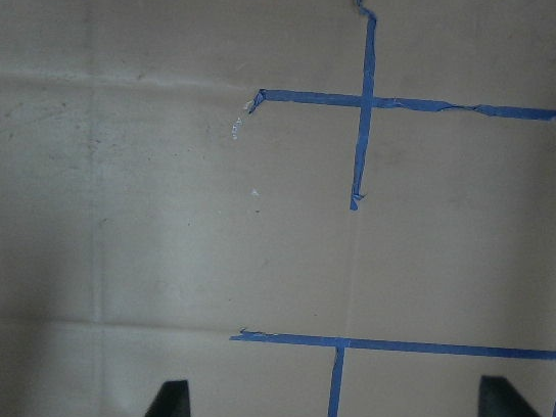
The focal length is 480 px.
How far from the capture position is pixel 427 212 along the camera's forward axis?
17.95 inches

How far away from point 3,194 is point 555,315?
559mm

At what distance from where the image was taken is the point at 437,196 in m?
0.453

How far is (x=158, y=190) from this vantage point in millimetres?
460

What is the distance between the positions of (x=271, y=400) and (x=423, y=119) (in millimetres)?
324

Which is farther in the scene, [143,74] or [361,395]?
[361,395]

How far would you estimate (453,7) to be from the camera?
1.378ft

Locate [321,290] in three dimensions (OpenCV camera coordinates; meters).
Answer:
(0.044, 0.083, 0.474)

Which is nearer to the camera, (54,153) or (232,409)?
(54,153)

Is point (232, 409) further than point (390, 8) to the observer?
Yes

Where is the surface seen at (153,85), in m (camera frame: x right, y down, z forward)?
(-0.113, -0.112, 0.441)

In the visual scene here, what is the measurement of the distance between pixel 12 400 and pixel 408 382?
41.7 centimetres

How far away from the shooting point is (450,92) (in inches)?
17.09

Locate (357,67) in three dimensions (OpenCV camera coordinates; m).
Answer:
(0.072, -0.128, 0.433)

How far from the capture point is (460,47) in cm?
42.6

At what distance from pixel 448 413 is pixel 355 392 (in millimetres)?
103

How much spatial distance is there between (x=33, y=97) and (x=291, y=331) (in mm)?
332

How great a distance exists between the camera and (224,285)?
0.476 m

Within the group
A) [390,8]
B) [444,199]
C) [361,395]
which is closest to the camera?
[390,8]

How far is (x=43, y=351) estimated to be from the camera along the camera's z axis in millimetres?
495

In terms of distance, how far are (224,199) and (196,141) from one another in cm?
6.0

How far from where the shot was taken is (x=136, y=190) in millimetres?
460

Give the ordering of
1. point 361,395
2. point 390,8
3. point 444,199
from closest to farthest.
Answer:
1. point 390,8
2. point 444,199
3. point 361,395
